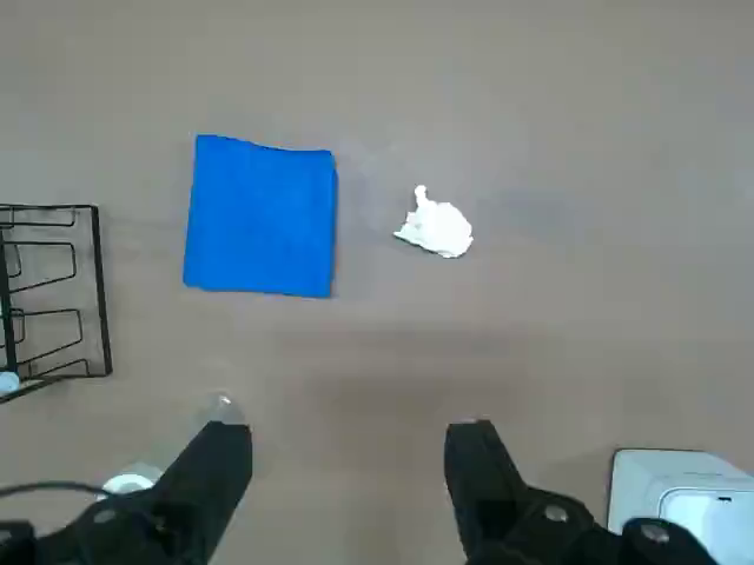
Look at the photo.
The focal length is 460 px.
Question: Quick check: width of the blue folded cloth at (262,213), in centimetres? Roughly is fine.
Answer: 18 centimetres

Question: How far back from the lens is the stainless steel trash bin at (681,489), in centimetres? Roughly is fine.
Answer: 50 centimetres

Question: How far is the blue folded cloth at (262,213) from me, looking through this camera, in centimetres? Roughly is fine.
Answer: 56 centimetres

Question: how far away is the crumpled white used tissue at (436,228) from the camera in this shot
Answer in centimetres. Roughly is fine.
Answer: 57 centimetres

